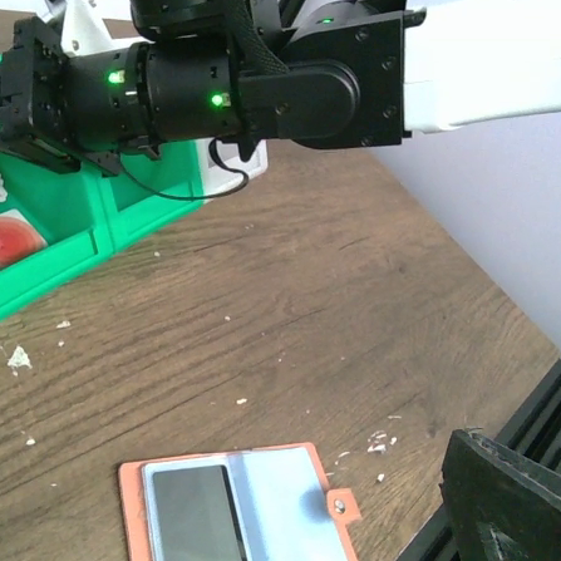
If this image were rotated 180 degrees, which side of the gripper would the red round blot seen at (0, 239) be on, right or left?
right
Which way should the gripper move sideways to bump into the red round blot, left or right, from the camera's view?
left
